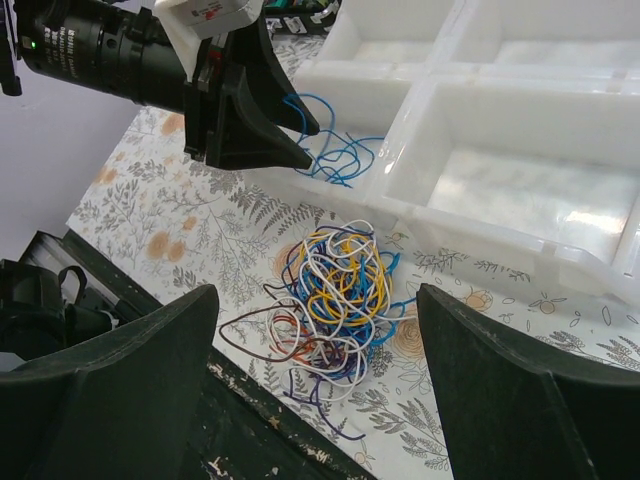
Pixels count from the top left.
Operator: what's the real distance the spot at pixel [18, 172] to the spot at pixel [105, 318]
I need it in cm. No need to be exact. Digits only.
Robot: 35
Operator: What is the distance between the camera and the spot at pixel [18, 172] in cm? No need to be exact. Digits only.
Robot: 63
Operator: Distance between the spot at pixel [168, 348] and the spot at pixel [122, 383] please
I need it in cm. No need to be exact. Digits only.
Robot: 2
Operator: Please tell me the depth of the spot at pixel [165, 316] as seen from the camera. I need it in cm. No need to be exact. Digits only.
Robot: 11
Operator: How far apart are the spot at pixel [165, 316] and the spot at pixel [279, 123] in real space, point to point in cm? No need to be exact. Digits only.
Robot: 26
Operator: Give me the range from the camera to the spot at pixel [122, 383]. I need it in cm. No need to be exact. Digits only.
Robot: 8
Operator: For the spot at pixel [168, 348] and the spot at pixel [105, 318], which is farther from the camera?
Robot: spot at pixel [105, 318]
